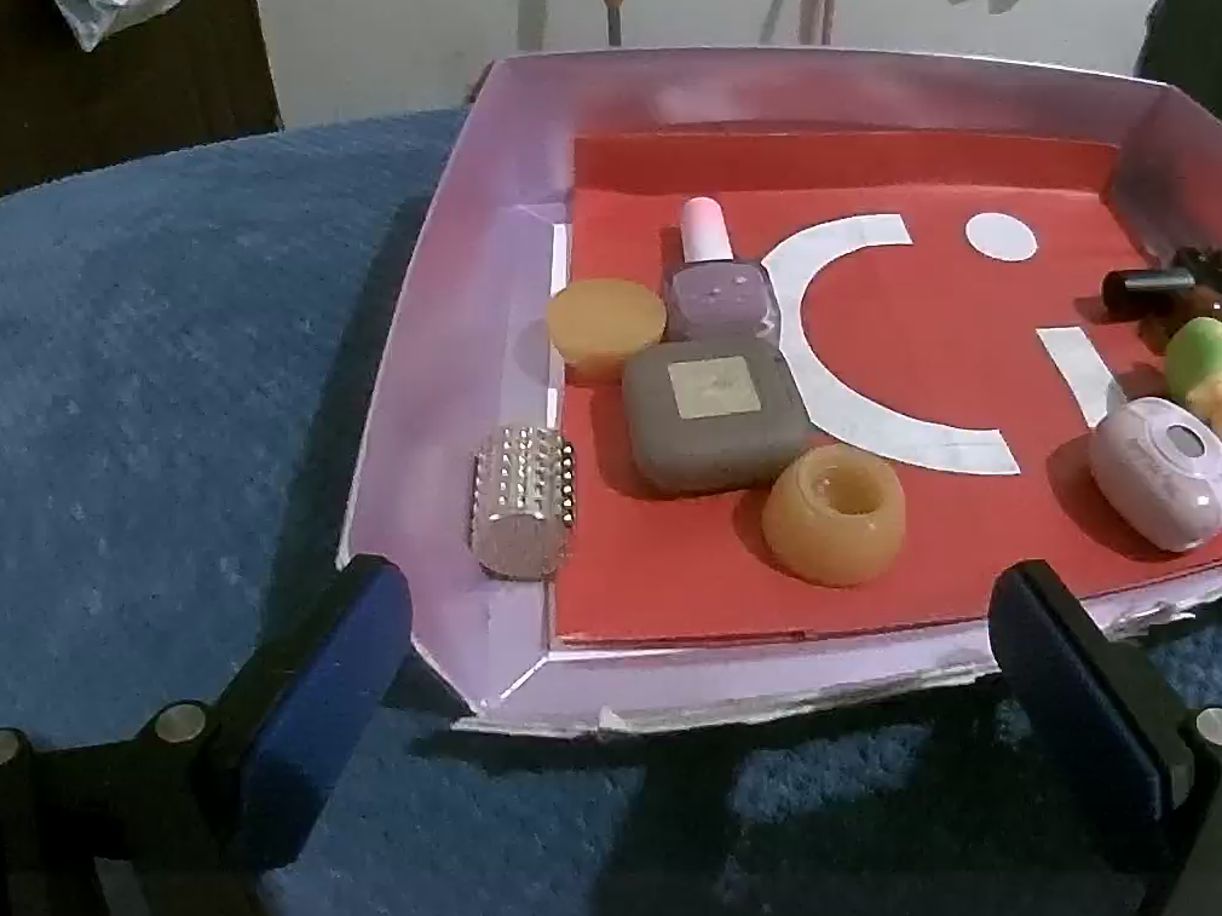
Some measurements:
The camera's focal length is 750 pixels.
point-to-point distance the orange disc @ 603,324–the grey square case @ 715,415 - 5.2 cm.
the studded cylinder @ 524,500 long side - 3.8 cm.
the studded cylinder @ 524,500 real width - 2.4 cm.
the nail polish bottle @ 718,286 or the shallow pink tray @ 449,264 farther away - The nail polish bottle.
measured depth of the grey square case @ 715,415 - 19.6 cm.
